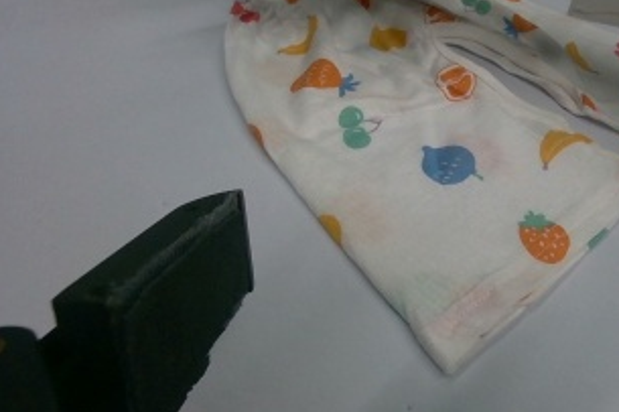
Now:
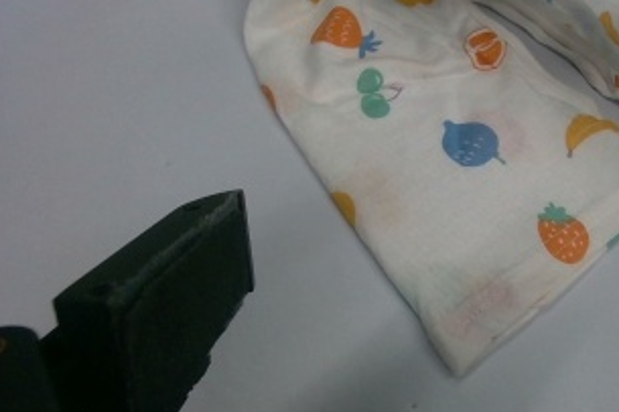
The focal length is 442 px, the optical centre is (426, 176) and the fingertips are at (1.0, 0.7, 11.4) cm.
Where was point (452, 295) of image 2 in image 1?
[439, 300]
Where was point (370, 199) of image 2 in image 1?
[355, 219]
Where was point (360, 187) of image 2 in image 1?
[345, 209]
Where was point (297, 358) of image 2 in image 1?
[290, 367]
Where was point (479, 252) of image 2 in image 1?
[463, 260]
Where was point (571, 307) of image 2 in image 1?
[558, 304]
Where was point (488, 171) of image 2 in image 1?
[467, 187]
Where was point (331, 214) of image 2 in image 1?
[319, 234]
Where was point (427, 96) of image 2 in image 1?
[405, 126]
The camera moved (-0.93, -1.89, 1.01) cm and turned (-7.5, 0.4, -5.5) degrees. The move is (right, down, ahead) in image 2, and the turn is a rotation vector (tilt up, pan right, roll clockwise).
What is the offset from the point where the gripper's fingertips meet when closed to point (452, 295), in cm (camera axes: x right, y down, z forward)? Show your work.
Match in image 1: (439, 300)
Lens distortion: small
Corrected for the turn = (439, 300) rotated by (7.5, -0.4, 5.5) degrees = (427, 240)
Disparity in y = 240 - 295 = -55 px
Pixels from centre = 240 - 176 = 64 px
Depth = (focal length · move down - pixels from centre · move ahead) / disparity = (442 · (-1.89) - 64 · 1.01) / (-55) = (-835.38 - 64.64) / (-55) = -900.02 / (-55) = 16.4 cm
Right of the camera = (x - centre x) · depth / focal length = (452 - 426) · 16.4 / 442 = 1.0 cm
Down from the camera = (y - centre y) · depth / focal length = (295 - 176) · 16.4 / 442 = 4.4 cm
Offset = (right, down, depth) - fingertips = (1.0, 4.4, 16.4) - (1.0, 0.7, 11.4) = (0.0, 3.7, 5.0) cm
Between the fingers? no
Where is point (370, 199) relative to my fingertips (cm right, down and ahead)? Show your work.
Match in image 1: (355, 219)
Lens distortion: small
Corrected for the turn = (355, 219) rotated by (7.5, -0.4, 5.5) degrees = (351, 154)
Disparity in y = 154 - 199 = -45 px
Pixels from centre = 154 - 176 = -22 px
Depth = (focal length · move down - pixels from centre · move ahead) / disparity = (442 · (-1.89) - (-22) · 1.01) / (-45) = (-835.38 - (-22.22)) / (-45) = -813.16 / (-45) = 18.1 cm
Right of the camera = (x - centre x) · depth / focal length = (370 - 426) · 18.1 / 442 = -2.3 cm
Down from the camera = (y - centre y) · depth / focal length = (199 - 176) · 18.1 / 442 = 0.9 cm
Offset = (right, down, depth) - fingertips = (-2.3, 0.9, 18.1) - (1.0, 0.7, 11.4) = (-3.3, 0.2, 6.7) cm
Between the fingers? no
